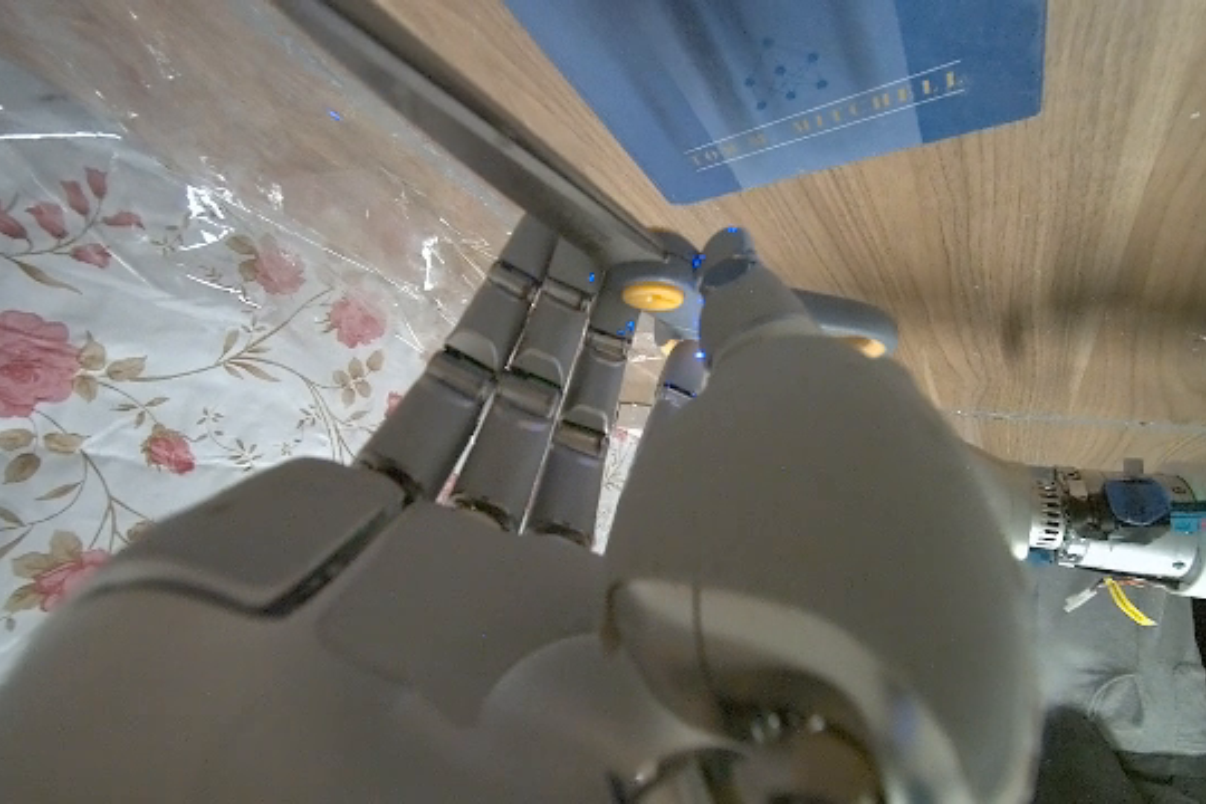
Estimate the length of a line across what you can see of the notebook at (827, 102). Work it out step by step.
Real span ≈ 17.5 cm
Edge pixels: (588, 102), (1039, 102)
Span in the image = 1039 - 588 = 451 px
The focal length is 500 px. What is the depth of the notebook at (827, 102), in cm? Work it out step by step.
Distance from the camera = focal length · real span / span in the image = 500 · 17.5 / 451 = 19.4 cm
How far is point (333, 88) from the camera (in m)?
0.300
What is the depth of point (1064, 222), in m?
0.257
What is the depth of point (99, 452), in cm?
43.8
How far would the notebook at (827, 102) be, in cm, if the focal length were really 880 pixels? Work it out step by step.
Distance from the camera = focal length · real span / span in the image = 880 · 17.5 / 451 = 34.1 cm
